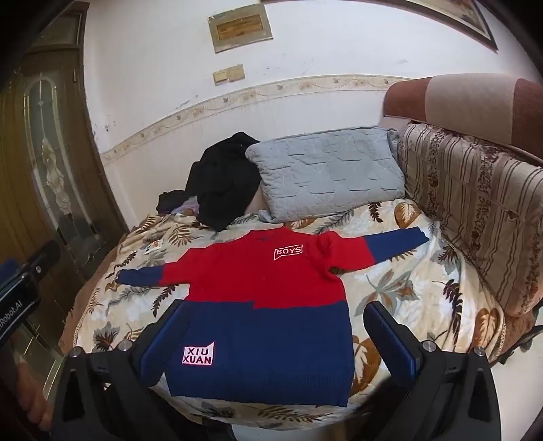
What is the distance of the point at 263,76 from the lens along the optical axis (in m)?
0.84

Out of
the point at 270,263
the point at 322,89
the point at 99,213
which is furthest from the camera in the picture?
the point at 99,213

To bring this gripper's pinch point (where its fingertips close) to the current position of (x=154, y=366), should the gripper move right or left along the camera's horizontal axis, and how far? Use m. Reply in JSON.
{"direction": "left", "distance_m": 0.054}

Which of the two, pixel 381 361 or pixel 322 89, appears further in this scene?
pixel 322 89

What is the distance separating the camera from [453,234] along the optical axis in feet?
1.61

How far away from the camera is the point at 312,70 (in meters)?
0.81

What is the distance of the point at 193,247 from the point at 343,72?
3.716ft

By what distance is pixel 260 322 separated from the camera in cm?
40.8

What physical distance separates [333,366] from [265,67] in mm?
1239

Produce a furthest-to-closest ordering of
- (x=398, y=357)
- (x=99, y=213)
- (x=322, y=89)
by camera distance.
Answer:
(x=99, y=213)
(x=322, y=89)
(x=398, y=357)

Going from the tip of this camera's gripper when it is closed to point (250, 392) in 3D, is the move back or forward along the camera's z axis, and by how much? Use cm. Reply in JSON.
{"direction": "forward", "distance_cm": 16.6}

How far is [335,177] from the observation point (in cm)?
72.0

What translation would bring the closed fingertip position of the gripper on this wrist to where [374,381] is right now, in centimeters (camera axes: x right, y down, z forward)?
(16.8, 20.5, 13.7)

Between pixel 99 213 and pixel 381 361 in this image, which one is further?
pixel 99 213

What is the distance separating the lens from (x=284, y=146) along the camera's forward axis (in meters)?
0.76

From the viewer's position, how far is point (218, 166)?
0.94 metres

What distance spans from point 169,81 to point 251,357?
1.38m

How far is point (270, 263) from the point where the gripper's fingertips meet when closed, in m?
0.45

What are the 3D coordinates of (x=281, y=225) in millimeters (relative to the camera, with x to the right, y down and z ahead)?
(23, -49, 750)

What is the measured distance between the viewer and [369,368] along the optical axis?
286 mm

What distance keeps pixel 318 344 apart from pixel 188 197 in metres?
1.02

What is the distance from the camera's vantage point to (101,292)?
1.841ft

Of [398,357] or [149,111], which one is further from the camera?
[149,111]

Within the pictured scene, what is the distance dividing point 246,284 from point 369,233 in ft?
1.31

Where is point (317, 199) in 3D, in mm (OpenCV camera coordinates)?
(146, -138, 713)

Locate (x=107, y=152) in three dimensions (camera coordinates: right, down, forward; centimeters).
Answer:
(-121.3, -62.8, 104.0)

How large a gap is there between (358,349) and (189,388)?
33.2 cm
